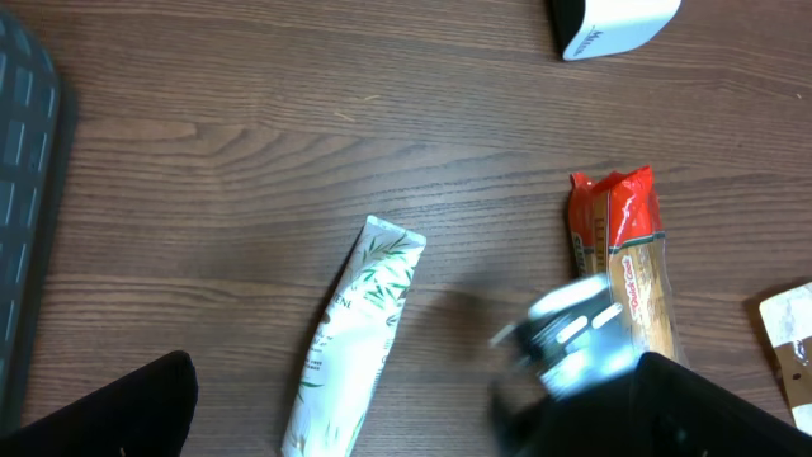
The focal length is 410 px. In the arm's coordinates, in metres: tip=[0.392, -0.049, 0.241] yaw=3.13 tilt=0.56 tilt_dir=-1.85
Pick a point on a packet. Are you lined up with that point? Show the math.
Packet: pixel (353, 338)
Where the gripper would land: (359, 299)
Gap right in the image ≈ -0.004 m
Gap up in the image ≈ -0.028 m
Image right, in the arm's axes = (cos(yaw), sin(yaw)) = (cos(3.13), sin(3.13)) = (-1.000, 0.012)
Image up, in the arm's axes = (-sin(yaw), cos(yaw)) = (-0.012, -1.000)
Move = gap right · image right + gap up · image up = -0.004 · (-1.000, 0.012) + (-0.028) · (-0.012, -1.000) = (0.004, 0.028) m
New position = tip + move = (0.392, -0.049) + (0.004, 0.028) = (0.396, -0.021) m
Distance to move = √(0.004² + 0.028²) = 0.028 m
Lined up (within 0.02 m)? 0.028 ≥ 0.02, so no
